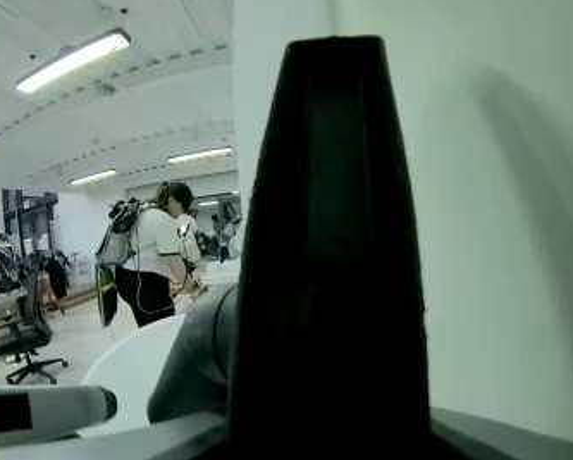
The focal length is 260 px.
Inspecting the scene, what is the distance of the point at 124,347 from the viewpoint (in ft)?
3.075

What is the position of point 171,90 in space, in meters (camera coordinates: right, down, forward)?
(-1.459, -1.738, 3.070)

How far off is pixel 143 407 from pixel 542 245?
1.172 m

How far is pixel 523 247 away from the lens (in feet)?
0.249

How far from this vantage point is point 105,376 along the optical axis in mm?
801

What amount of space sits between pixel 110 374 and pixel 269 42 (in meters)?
1.137

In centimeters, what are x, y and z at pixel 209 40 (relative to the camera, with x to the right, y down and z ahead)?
(-78.8, -181.1, 227.7)

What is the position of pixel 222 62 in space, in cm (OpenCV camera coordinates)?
(-67.3, -166.7, 245.4)

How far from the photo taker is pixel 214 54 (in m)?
2.445

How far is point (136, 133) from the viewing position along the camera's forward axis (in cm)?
410.2

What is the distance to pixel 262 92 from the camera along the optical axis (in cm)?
45.1

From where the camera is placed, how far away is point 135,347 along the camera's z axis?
95.6 cm

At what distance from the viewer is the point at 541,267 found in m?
0.067

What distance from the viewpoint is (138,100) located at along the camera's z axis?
314.2 centimetres
